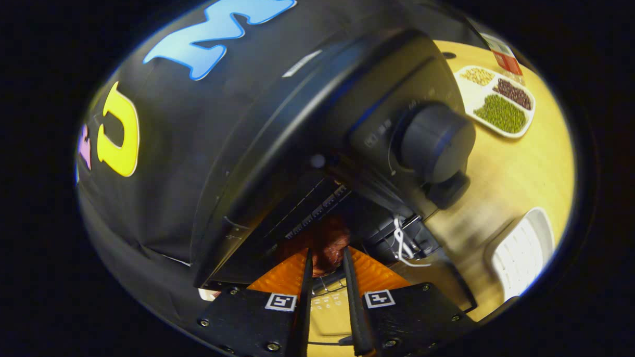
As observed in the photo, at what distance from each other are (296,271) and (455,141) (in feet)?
0.407

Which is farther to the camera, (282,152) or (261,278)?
(261,278)

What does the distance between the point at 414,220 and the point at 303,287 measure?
124mm

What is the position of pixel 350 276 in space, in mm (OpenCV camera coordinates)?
(21, 71, 88)

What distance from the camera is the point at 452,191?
0.088 m

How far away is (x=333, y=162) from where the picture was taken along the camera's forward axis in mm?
63

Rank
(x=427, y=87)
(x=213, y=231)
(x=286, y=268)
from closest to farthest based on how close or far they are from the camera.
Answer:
1. (x=427, y=87)
2. (x=213, y=231)
3. (x=286, y=268)

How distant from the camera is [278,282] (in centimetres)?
8.4

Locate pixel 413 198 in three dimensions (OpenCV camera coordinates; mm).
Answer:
(66, 16, 102)

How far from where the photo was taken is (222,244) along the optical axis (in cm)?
8.2

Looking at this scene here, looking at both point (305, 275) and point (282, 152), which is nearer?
point (282, 152)

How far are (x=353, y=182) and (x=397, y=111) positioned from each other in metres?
0.041

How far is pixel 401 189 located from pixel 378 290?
0.069m

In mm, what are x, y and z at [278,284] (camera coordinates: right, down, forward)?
(-25, 75, 82)

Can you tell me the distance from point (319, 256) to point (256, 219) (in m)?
0.083

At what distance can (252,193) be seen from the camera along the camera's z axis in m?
0.061

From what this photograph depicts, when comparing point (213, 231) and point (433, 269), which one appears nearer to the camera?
point (213, 231)

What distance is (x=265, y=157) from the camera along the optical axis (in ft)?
0.180

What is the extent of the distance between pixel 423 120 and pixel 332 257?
0.129m

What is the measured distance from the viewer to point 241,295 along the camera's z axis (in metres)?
0.062

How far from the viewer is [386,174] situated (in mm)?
74

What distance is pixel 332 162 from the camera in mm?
63

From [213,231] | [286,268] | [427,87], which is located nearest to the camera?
[427,87]
